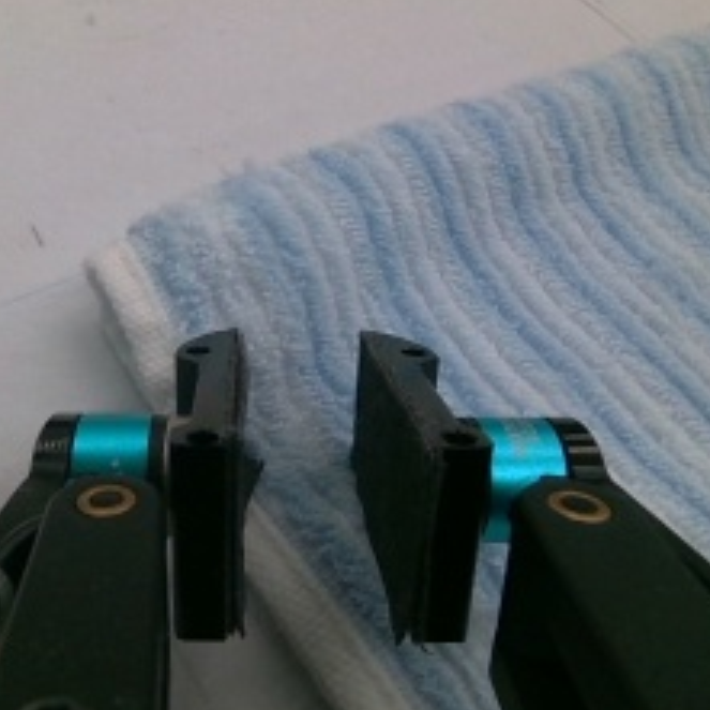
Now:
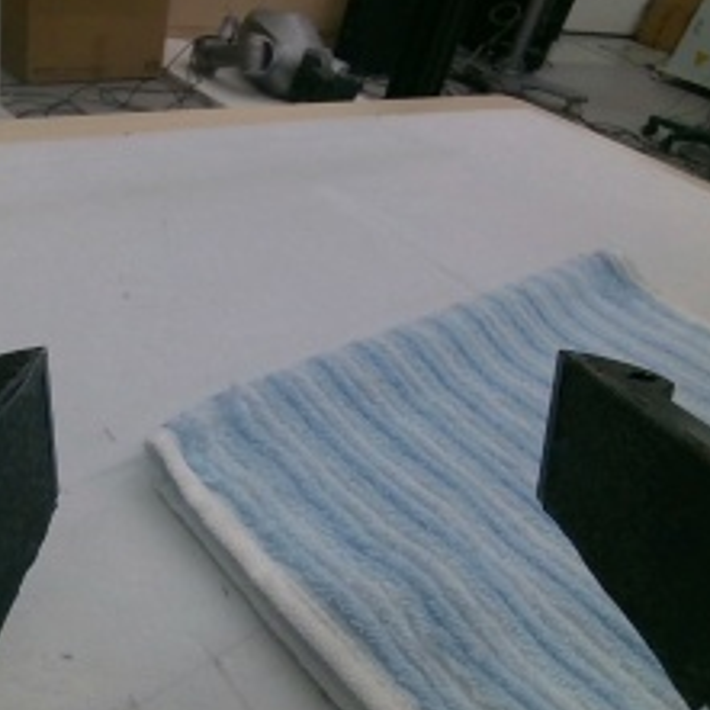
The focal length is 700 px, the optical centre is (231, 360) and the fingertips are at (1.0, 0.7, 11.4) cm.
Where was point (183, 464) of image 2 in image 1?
[147, 301]
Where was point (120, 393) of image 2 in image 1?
[61, 171]
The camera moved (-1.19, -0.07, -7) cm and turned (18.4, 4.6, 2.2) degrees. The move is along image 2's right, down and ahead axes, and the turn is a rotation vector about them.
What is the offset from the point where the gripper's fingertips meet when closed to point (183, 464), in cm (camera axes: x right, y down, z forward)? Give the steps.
Same point in image 1: (147, 301)
Lens distortion: small
Without the rotation = (147, 301) rotated by (-18.4, -4.6, -2.2) degrees = (88, 535)
Disparity in x = 88 - 183 = -95 px
Pixels from centre = 88 - 231 = -143 px
Depth = (focal length * move right - pixels from centre * move ahead) / disparity = (700 * (-1.19) - (-143) * (-7)) / (-95) = (-833 - 1001) / (-95) = -1834 / (-95) = 19.3 cm
Right of the camera = (x - centre x) * depth / focal length = (183 - 231) * 19.3 / 700 = -1.3 cm
Down from the camera = (y - centre y) * depth / focal length = (464 - 360) * 19.3 / 700 = 2.9 cm
From the fingertips = (right, down, depth) - fingertips = (-1.3, 2.9, 19.3) - (1.0, 0.7, 11.4) = (-2.3, 2.2, 7.9) cm
Would the fingertips close on that exact spot? no
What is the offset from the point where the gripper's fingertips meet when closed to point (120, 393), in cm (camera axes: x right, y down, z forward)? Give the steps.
Same point in image 1: (61, 171)
Lens distortion: small
Without the rotation = (61, 171) rotated by (-18.4, -4.6, -2.2) degrees = (3, 406)
Disparity in x = 3 - 120 = -117 px
Pixels from centre = 3 - 231 = -228 px
Depth = (focal length * move right - pixels from centre * move ahead) / disparity = (700 * (-1.19) - (-228) * (-7)) / (-117) = (-833 - 1596) / (-117) = -2429 / (-117) = 20.8 cm
Right of the camera = (x - centre x) * depth / focal length = (120 - 231) * 20.8 / 700 = -3.3 cm
Down from the camera = (y - centre y) * depth / focal length = (393 - 360) * 20.8 / 700 = 1.0 cm
From the fingertips = (right, down, depth) - fingertips = (-3.3, 1.0, 20.8) - (1.0, 0.7, 11.4) = (-4.3, 0.3, 9.4) cm
Would the fingertips close on that exact spot? no
